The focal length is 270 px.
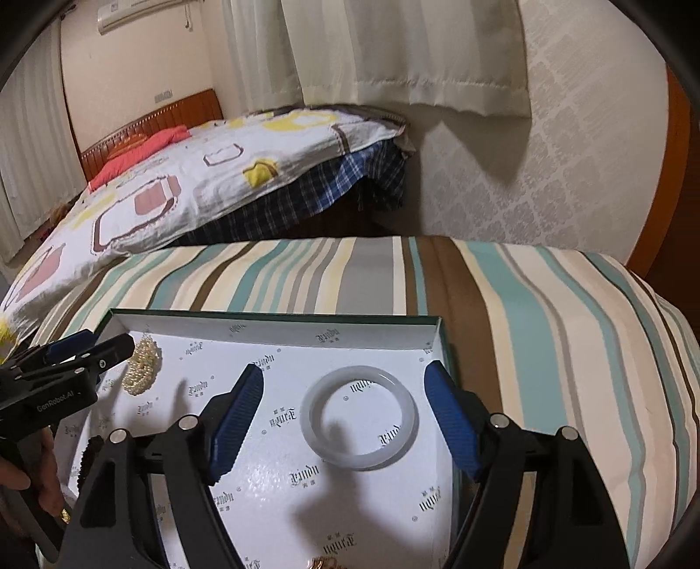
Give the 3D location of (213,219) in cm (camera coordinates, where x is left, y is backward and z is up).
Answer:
(28.3, -52.4, 17.8)

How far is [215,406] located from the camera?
0.080 meters

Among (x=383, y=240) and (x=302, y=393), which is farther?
(x=383, y=240)

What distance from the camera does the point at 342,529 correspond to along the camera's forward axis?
10.8cm

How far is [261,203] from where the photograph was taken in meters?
0.594

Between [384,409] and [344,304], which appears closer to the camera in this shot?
[384,409]

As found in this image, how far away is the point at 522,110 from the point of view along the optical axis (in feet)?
1.209

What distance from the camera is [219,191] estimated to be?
524 millimetres

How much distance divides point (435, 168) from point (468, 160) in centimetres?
12.4

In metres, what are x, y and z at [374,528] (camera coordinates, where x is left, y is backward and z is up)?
(-0.018, -0.107, -0.126)

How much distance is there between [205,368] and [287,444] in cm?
9.6

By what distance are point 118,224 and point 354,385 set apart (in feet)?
2.113

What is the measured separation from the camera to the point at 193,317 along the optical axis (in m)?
0.197

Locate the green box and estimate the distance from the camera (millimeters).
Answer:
(441,337), 158 millimeters

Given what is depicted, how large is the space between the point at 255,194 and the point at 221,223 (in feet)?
0.332

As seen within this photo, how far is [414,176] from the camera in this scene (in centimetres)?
78.6

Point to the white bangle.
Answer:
(358, 417)

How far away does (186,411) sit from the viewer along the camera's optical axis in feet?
0.549

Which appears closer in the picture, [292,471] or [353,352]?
[292,471]
